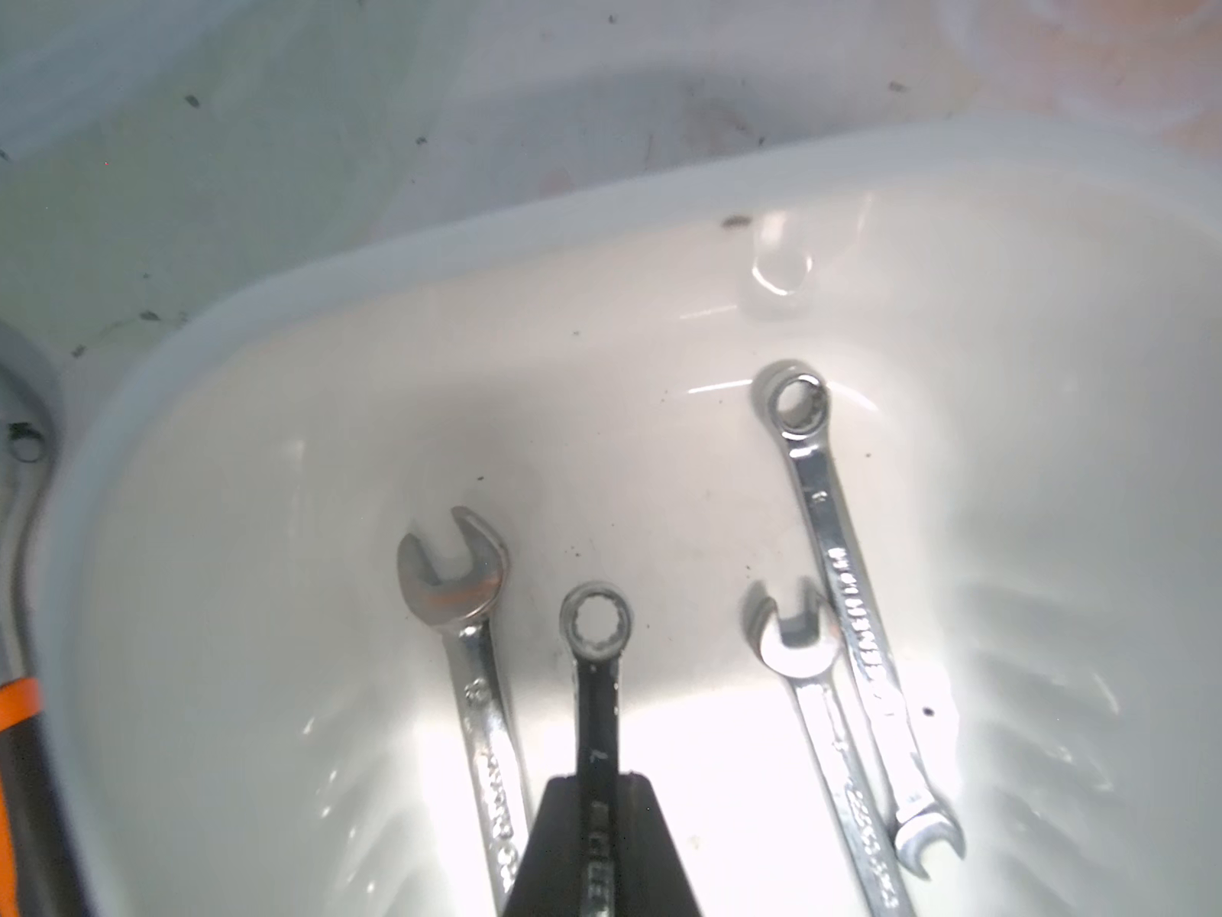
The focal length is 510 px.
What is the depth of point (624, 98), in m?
0.113
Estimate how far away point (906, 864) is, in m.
0.129
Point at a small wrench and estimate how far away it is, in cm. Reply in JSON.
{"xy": [803, 422], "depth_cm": 11.7}
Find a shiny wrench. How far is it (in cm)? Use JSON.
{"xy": [803, 660], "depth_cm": 12.4}
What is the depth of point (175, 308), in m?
0.124
